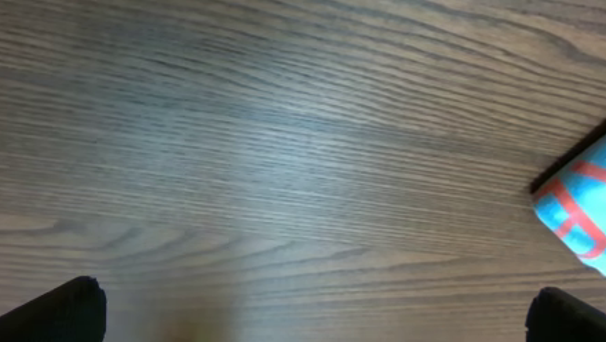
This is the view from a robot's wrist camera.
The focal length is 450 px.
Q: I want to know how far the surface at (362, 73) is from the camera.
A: approximately 0.215 meters
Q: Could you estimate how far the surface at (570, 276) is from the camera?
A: approximately 0.333 meters
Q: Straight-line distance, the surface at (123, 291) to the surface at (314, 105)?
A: approximately 0.181 meters
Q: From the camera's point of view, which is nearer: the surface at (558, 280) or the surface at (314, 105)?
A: the surface at (314, 105)
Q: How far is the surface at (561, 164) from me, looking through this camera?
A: approximately 0.263 meters
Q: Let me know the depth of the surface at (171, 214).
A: approximately 0.260 meters
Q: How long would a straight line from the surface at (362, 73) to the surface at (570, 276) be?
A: approximately 0.245 meters
